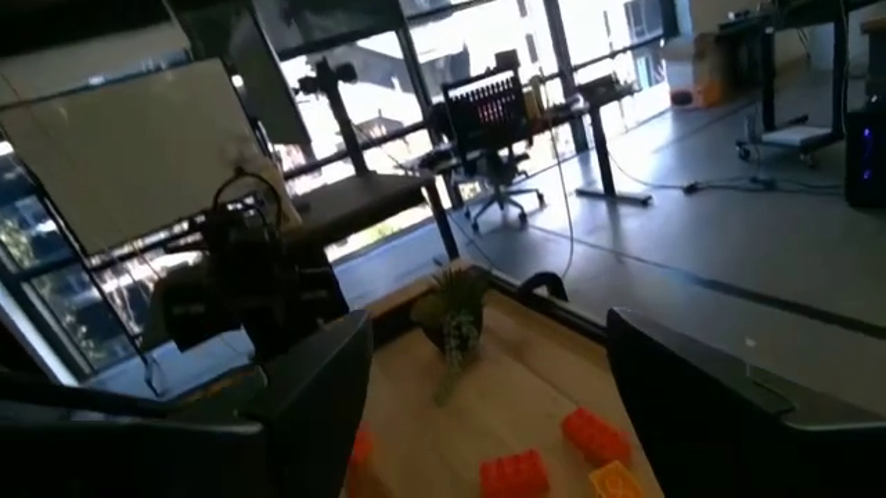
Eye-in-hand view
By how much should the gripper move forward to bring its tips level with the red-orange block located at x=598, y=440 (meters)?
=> 0.248m.
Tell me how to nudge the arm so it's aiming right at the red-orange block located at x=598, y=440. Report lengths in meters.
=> Right: 0.132m; down: 0.272m.
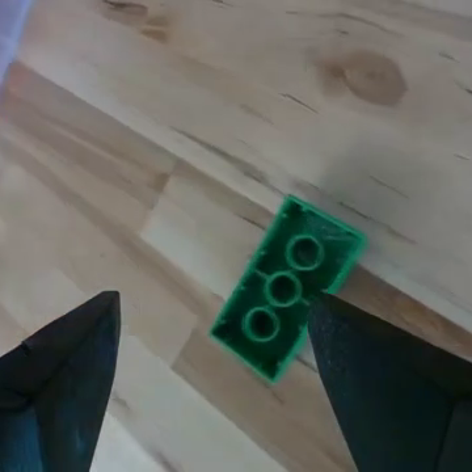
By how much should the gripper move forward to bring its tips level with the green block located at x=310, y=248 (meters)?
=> 0.049m.
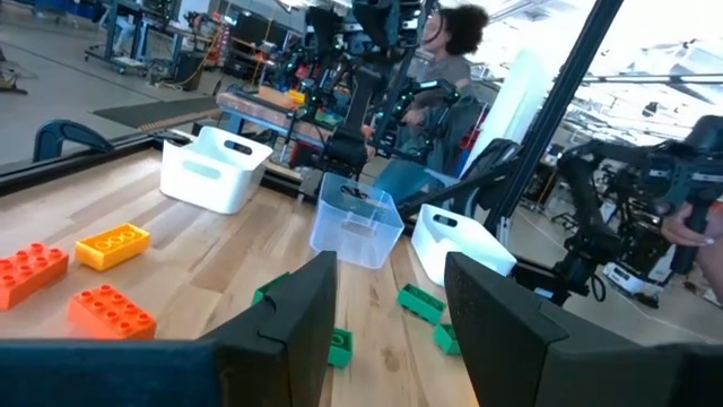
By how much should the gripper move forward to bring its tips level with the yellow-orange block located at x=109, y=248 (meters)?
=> 0.235m.
